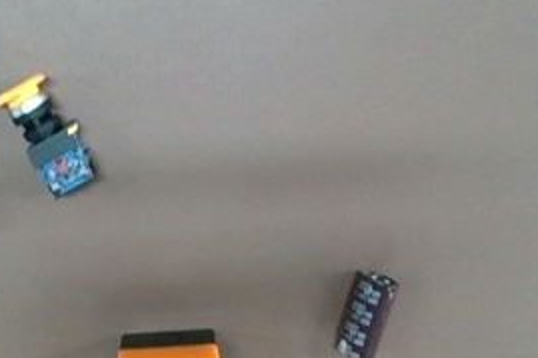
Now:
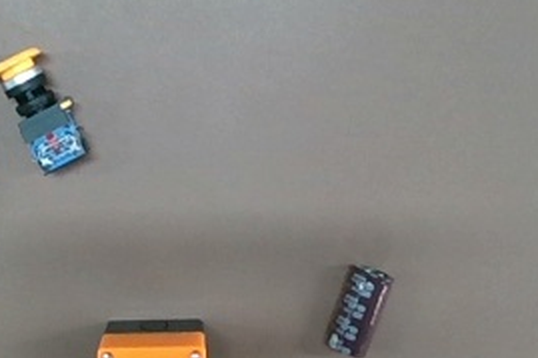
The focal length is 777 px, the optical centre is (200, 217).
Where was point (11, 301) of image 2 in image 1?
[26, 319]
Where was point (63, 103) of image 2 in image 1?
[69, 127]
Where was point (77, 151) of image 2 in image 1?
[85, 174]
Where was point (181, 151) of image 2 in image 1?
[187, 168]
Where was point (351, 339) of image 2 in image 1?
[359, 344]
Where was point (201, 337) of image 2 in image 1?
[214, 350]
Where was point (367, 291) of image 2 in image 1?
[373, 298]
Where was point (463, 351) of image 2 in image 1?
[468, 349]
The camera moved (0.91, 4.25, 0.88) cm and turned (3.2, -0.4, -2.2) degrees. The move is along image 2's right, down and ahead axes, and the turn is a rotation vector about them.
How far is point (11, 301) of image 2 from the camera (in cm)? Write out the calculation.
Same point in image 1: (26, 319)
Lens distortion: small
Without the rotation = (26, 319) rotated by (-3.2, 0.4, 2.2) degrees = (26, 357)
Disparity in y = 357 - 301 = 56 px
Pixels from centre = 357 - 217 = 140 px
Depth = (focal length * move down - pixels from centre * move ahead) / disparity = (777 * 4.25 - 140 * 0.88) / 56 = (3302.25 - 123.2) / 56 = 3179.05 / 56 = 56.8 cm
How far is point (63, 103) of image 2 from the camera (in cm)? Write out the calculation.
Same point in image 1: (69, 127)
Lens distortion: small
Without the rotation = (69, 127) rotated by (-3.2, 0.4, 2.2) degrees = (78, 166)
Disparity in y = 166 - 103 = 63 px
Pixels from centre = 166 - 217 = -51 px
Depth = (focal length * move down - pixels from centre * move ahead) / disparity = (777 * 4.25 - (-51) * 0.88) / 63 = (3302.25 - (-44.88)) / 63 = 3347.13 / 63 = 53.1 cm
